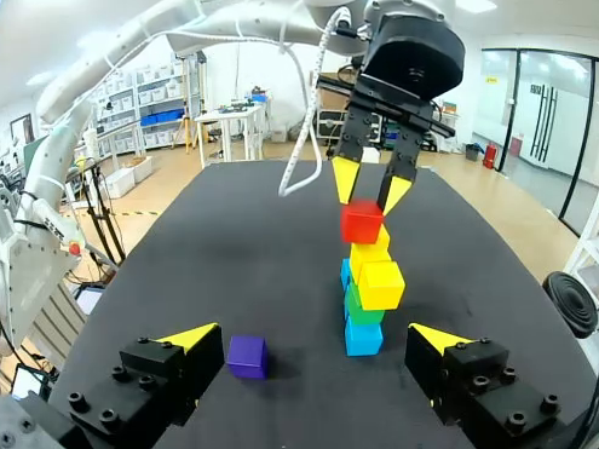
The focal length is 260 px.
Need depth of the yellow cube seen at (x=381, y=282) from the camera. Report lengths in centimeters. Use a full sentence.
From the viewpoint of this photo, the yellow cube seen at (x=381, y=282) is 19.4 centimeters away.
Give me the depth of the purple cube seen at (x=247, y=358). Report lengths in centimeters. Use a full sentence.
Measured from the camera, the purple cube seen at (x=247, y=358) is 19.1 centimeters away.
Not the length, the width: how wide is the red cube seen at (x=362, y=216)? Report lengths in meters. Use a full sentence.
To fit around the red cube seen at (x=362, y=216), the fingers should spread 0.034 meters.
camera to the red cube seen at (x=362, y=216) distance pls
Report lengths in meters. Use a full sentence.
The depth of the red cube seen at (x=362, y=216) is 0.210 meters.
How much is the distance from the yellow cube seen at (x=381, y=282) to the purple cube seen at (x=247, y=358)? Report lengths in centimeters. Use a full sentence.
The actual distance between the yellow cube seen at (x=381, y=282) and the purple cube seen at (x=247, y=358) is close to 12.8 centimeters.
